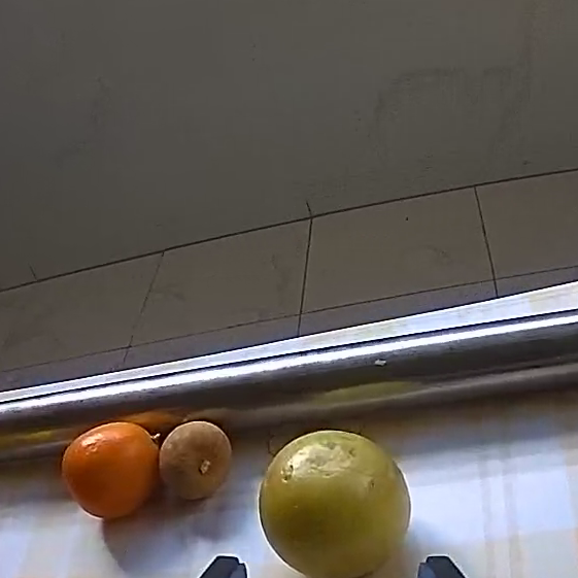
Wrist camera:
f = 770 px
**To centre the brown fruit at (196, 460), which direction would be productive to pan, right or left?
A. left
B. right**
A

**Which direction, right or left, would the brown fruit at (196, 460) need to go to end up on the other side of the greenish-yellow fruit at (335, 504) as seen by the camera?
A. left
B. right**
B

